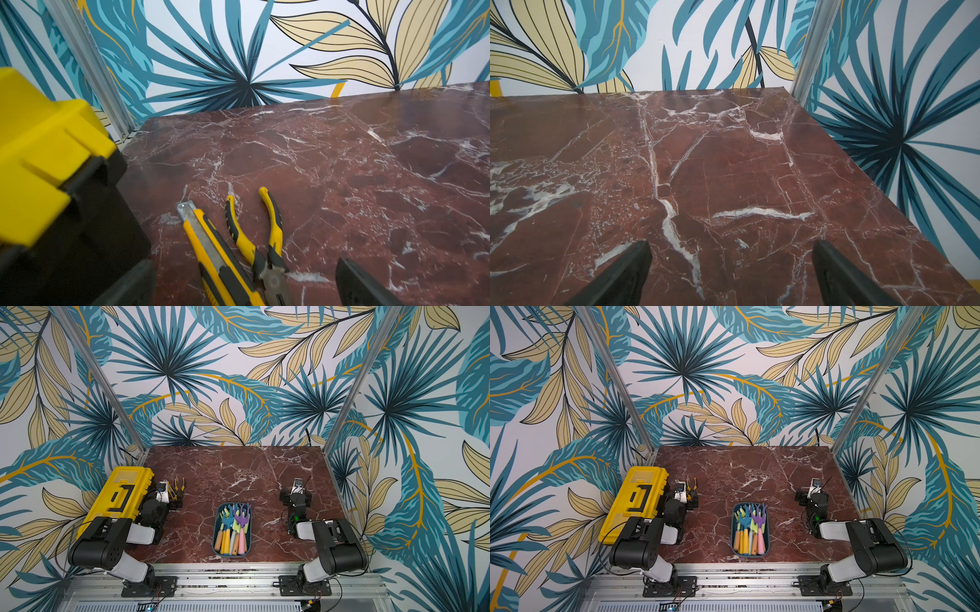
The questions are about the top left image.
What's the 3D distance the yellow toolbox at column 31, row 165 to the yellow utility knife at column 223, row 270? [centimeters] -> Somewhere around 14.7 cm.
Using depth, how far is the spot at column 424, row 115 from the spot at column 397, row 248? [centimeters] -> Somewhere around 30.1 cm.
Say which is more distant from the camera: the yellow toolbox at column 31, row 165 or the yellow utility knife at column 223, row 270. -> I think the yellow utility knife.
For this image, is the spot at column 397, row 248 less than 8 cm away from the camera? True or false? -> false
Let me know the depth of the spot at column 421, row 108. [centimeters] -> 38.3 cm from the camera.
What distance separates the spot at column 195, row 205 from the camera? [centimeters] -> About 25.2 cm from the camera.
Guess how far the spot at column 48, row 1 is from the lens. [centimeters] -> Around 32.6 cm.
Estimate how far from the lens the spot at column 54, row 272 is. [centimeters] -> I'd say 10.2 cm.
